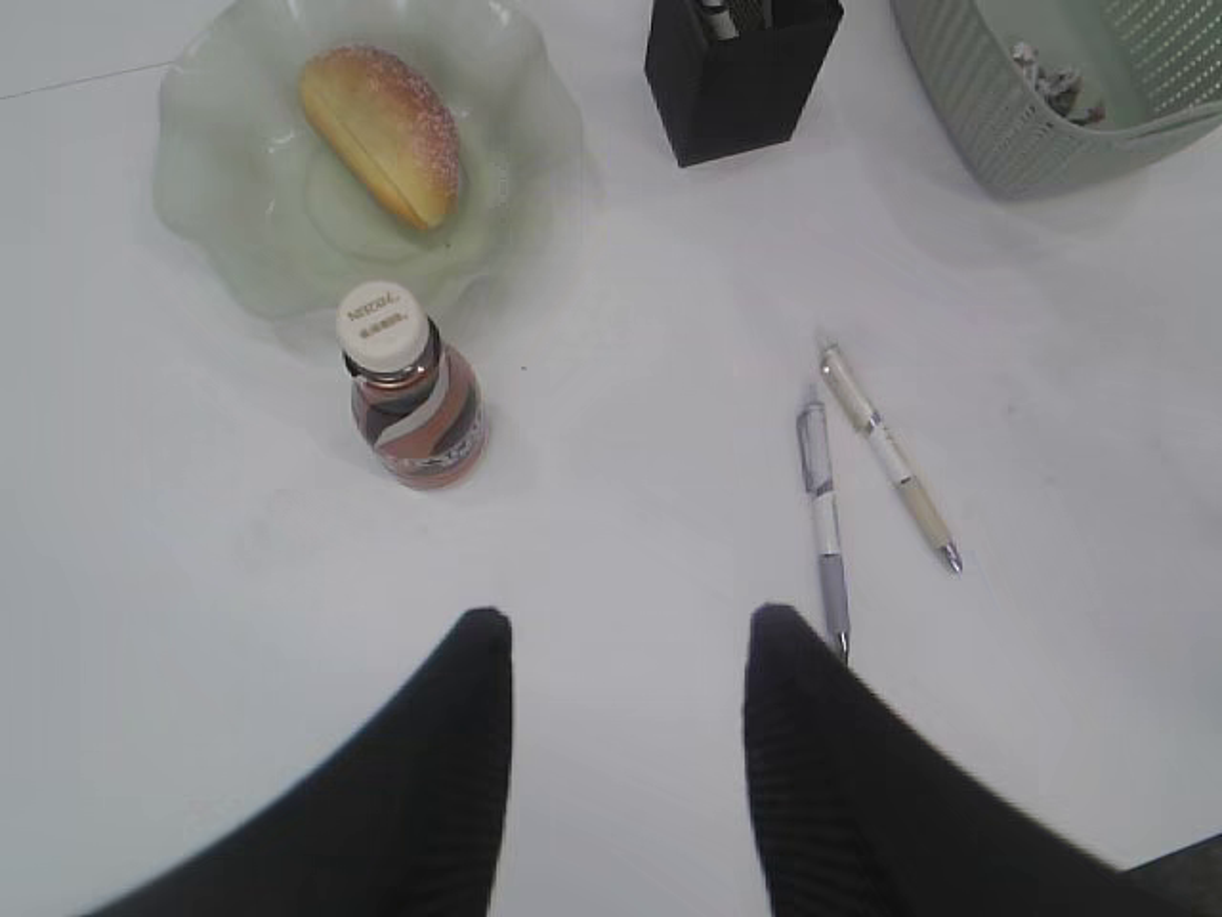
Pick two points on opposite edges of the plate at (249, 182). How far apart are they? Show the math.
Physical size ≈ 21.7 cm
Edges: (157, 159), (581, 159)
Apparent size = 581 - 157 = 424 px
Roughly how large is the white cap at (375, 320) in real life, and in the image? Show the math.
Physical size ≈ 3.4 cm
Edges: (348, 294), (415, 360)
Apparent size = √((415 - 348)² + (360 - 294)²) = 94 px
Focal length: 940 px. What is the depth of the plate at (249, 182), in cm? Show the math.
Depth = focal length × physical size / apparent size = 940 × 21.7 / 424 = 48.1 cm
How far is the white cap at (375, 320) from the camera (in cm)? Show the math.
Depth = focal length × physical size / apparent size = 940 × 3.4 / 94 = 34.0 cm
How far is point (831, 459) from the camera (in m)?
0.512
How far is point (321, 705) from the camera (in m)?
0.460
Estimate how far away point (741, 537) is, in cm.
49.6
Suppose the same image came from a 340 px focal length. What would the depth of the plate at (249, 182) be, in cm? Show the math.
Depth = focal length × physical size / apparent size = 340 × 21.7 / 424 = 17.4 cm
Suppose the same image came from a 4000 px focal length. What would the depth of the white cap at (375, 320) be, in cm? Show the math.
Depth = focal length × physical size / apparent size = 4000 × 3.4 / 94 = 144.7 cm
